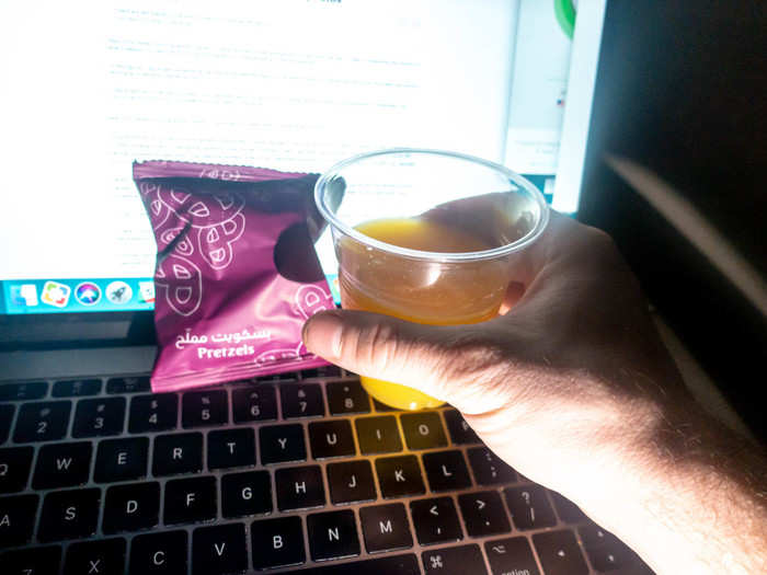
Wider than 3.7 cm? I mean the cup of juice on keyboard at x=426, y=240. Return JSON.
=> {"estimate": true}
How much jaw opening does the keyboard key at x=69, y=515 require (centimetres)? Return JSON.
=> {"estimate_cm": 1.5}
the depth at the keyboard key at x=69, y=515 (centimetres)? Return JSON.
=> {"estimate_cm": 23.6}
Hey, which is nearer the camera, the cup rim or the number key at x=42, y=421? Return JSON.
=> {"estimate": "cup rim"}
